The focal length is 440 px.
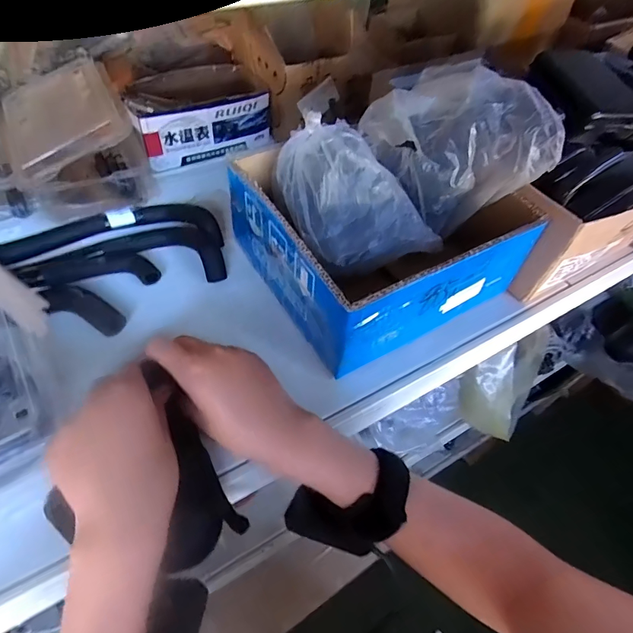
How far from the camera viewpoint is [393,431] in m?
0.689

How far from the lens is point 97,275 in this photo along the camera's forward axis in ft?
1.421

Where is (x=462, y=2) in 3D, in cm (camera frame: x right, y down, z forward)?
(19.8, -42.4, 58.9)

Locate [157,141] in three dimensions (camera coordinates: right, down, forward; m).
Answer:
(-0.196, -0.216, 0.537)

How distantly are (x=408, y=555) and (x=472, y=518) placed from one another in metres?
0.056

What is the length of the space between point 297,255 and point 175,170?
30.6 cm

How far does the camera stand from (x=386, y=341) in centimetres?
39.4

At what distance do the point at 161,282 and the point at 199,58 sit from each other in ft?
1.197

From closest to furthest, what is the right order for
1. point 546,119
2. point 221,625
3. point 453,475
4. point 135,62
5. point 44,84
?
point 546,119 → point 44,84 → point 135,62 → point 221,625 → point 453,475

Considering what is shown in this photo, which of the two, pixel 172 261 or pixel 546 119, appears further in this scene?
pixel 172 261

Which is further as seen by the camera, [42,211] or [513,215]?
[42,211]

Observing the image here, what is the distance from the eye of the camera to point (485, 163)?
398 mm

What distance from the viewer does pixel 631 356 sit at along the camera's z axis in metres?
0.833

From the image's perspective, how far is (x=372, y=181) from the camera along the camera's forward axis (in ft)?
1.343

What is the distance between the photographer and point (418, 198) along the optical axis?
44.0cm

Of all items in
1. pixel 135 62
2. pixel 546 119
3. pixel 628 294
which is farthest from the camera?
pixel 628 294

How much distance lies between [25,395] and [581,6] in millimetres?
1056

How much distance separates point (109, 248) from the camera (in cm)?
44.0

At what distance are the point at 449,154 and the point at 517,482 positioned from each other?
1736 mm

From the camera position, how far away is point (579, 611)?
27.4 cm

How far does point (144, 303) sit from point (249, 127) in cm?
29.1

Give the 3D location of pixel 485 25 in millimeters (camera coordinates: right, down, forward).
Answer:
(244, -420, 628)

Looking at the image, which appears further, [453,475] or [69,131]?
[453,475]
